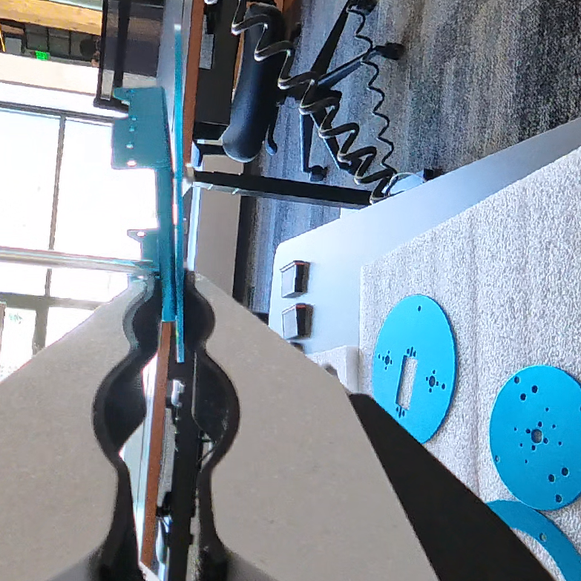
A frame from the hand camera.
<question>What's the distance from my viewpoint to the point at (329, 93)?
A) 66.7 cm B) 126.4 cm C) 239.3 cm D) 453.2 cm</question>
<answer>C</answer>
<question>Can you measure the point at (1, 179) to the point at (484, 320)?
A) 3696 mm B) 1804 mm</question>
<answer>A</answer>
